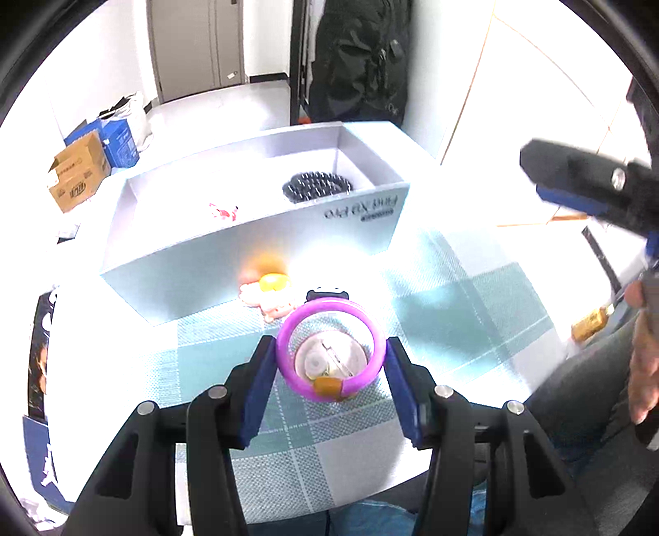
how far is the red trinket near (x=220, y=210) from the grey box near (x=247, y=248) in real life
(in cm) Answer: Approx. 7.7 cm
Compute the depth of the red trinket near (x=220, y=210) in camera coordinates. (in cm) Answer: Approx. 17.9 cm
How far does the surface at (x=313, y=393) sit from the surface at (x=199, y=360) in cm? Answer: Approx. 7.9 cm
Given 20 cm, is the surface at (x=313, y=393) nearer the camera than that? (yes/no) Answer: Yes
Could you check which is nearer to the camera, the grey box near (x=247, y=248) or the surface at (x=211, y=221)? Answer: The grey box near (x=247, y=248)
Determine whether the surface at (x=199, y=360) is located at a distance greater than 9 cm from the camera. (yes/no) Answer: Yes
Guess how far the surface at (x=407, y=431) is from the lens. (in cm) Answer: Approx. 6.9 cm
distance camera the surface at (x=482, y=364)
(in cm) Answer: Approx. 14.2 cm
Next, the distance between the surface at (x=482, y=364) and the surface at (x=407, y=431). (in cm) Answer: Approx. 10.7 cm
